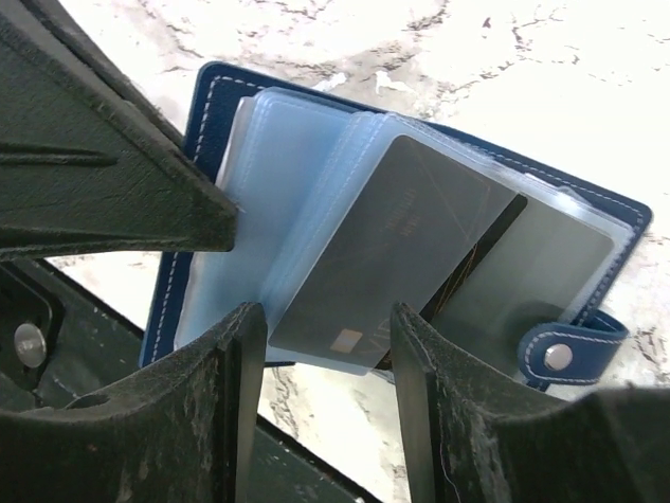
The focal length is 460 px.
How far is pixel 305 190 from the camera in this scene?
0.13 meters

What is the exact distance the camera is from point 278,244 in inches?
5.26

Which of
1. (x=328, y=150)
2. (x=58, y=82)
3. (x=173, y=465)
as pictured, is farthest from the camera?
(x=328, y=150)

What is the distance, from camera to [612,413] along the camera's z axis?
32mm

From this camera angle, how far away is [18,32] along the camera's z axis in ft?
0.30

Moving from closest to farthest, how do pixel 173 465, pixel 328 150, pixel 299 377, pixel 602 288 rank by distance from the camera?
pixel 173 465
pixel 328 150
pixel 602 288
pixel 299 377

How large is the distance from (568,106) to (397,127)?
0.09 m

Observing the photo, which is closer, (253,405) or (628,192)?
(253,405)

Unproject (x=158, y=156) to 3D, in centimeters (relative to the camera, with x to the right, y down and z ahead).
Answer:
(-4.3, -2.3, 11.3)

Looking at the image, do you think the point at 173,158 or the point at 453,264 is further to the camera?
the point at 453,264

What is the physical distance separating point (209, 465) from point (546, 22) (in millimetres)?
184

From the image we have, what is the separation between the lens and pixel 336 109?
0.402 ft

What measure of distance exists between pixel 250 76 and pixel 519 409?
95mm

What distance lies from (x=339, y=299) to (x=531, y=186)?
0.07 meters

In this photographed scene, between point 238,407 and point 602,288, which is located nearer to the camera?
point 238,407

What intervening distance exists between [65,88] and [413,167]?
0.09m

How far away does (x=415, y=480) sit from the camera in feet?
0.32

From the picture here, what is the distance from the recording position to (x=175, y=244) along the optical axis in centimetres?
12.3

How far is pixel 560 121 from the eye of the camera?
0.17 metres

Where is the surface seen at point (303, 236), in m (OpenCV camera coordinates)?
(-0.009, -0.004, 0.131)

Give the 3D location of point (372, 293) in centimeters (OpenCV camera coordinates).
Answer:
(1.2, 1.3, 14.3)

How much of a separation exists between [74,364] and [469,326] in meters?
0.26

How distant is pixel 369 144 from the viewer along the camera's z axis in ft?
0.39
